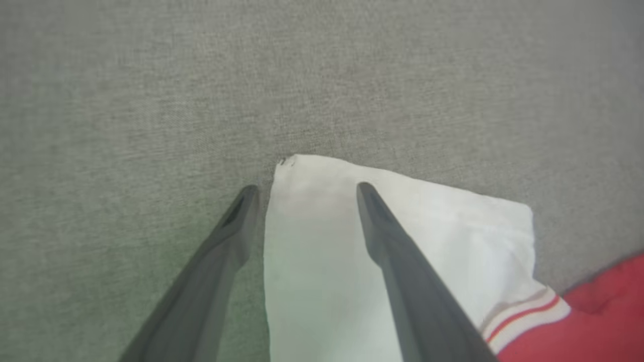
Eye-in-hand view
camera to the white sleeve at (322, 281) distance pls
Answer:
Around 0.117 m.
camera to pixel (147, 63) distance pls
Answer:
Around 0.119 m.
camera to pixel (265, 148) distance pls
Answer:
Around 0.121 m.
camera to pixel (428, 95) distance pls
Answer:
Around 0.141 m.
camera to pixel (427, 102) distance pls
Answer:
Around 0.140 m.
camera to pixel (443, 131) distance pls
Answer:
Around 0.139 m.
